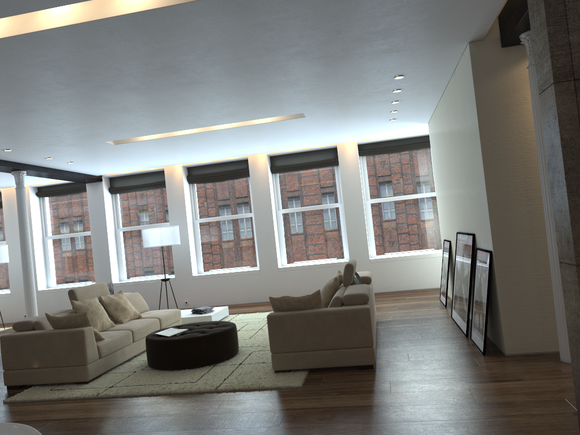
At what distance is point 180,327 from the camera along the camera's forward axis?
19.9 feet

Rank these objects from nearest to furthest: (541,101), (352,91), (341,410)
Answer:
(541,101) < (341,410) < (352,91)

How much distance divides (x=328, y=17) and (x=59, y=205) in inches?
373

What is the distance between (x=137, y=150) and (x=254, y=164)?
261cm

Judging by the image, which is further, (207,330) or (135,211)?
(135,211)

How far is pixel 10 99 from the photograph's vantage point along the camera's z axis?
507 cm

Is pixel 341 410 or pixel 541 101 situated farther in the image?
pixel 341 410

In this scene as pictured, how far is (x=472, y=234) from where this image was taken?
18.3 feet

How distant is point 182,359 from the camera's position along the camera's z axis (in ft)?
17.6

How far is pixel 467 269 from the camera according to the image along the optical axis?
578cm

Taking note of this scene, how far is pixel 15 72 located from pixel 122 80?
91cm

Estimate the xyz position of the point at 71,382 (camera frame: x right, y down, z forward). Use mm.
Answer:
(-2337, 1763, 5362)

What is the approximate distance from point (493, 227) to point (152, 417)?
11.4 feet

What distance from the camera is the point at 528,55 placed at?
446 centimetres

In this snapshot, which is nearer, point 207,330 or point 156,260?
point 207,330

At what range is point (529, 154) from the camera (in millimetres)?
4706

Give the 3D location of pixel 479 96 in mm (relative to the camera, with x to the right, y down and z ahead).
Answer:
(1806, -1153, 4788)

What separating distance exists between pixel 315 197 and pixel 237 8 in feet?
23.0

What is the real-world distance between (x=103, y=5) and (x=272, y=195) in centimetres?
697

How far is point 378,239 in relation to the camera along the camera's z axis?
33.4ft

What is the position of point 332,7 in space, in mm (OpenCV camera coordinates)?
(318, -1564, 3732)

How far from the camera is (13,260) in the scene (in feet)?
36.9

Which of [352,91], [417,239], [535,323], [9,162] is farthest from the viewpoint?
[417,239]
